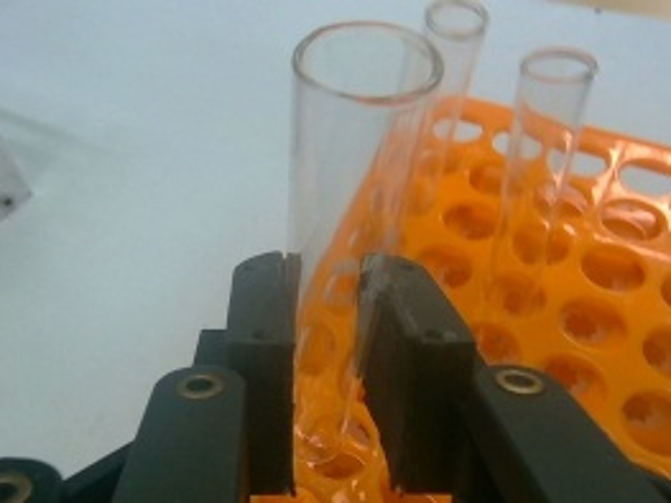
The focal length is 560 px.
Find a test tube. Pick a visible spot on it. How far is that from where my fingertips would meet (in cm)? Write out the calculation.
Where the fingertips would meet: at (328, 338), depth ≈ 11.2 cm
Test tube: at (557, 70), depth ≈ 11.6 cm
Ahead = object depth - fingertip depth = 11.6 - 11.2 = 0.4 cm
Right of the fingertips ≈ 4.8 cm
Down from the fingertips ≈ -5.6 cm
Straight-line distance = sqrt(ahead^2 + right^2 + down^2) = sqrt(0.4^2 + 4.8^2 + (-5.6)^2) = 7.4 cm
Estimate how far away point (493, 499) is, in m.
0.071
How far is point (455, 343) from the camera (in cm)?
7.6
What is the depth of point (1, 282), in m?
0.253
